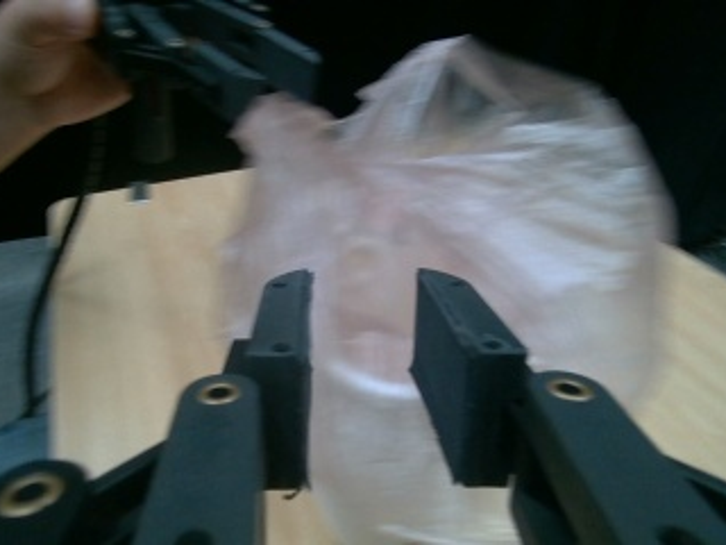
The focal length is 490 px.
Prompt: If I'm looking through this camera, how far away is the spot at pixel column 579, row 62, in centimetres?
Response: 144

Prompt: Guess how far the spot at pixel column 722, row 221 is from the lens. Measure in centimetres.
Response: 168

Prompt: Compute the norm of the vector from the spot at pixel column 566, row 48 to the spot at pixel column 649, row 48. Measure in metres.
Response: 0.21

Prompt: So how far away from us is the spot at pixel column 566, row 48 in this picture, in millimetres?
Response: 1431

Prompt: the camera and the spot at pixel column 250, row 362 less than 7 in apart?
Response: Yes.

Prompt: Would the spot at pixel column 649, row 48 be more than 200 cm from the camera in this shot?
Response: No.

